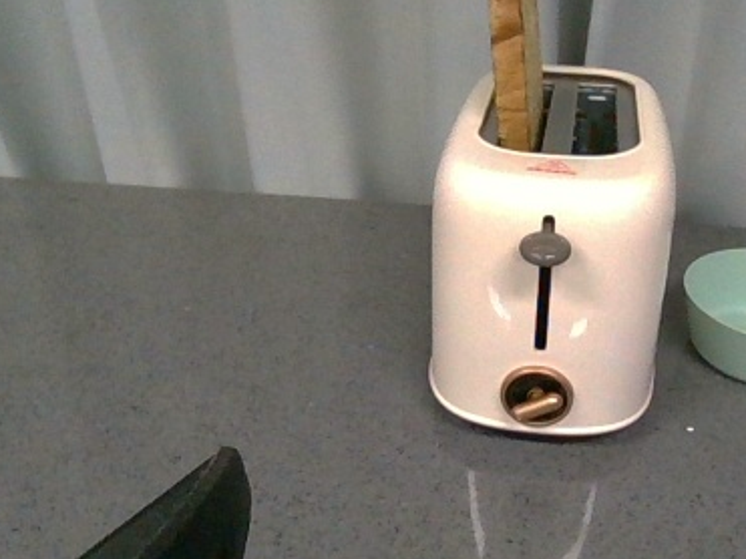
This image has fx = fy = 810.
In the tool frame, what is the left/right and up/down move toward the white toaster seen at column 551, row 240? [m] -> Right by 0.020m, then down by 0.087m.
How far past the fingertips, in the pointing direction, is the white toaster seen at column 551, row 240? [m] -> Roughly 0.261m.
